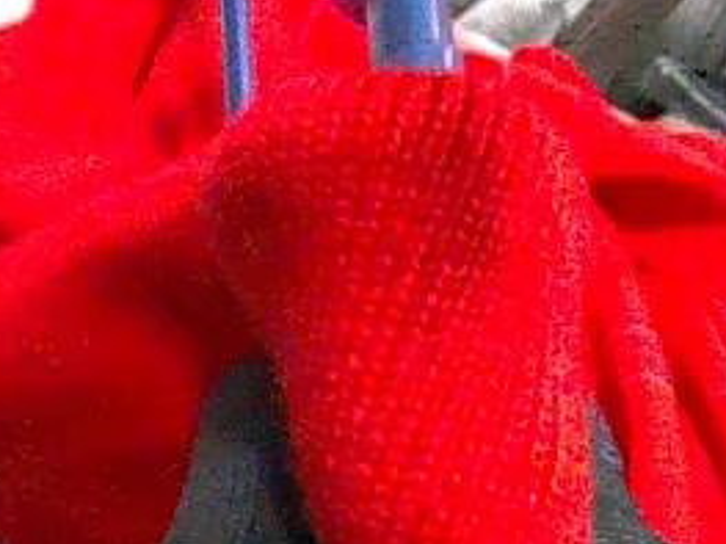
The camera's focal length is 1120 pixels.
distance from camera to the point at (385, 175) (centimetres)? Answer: Close to 6cm.
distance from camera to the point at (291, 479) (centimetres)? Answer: Close to 6cm.
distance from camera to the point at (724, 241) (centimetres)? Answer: Close to 29cm.
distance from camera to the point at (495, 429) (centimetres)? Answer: Close to 6cm.
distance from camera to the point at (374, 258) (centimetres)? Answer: Close to 6cm.
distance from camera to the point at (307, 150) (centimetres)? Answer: Close to 6cm.
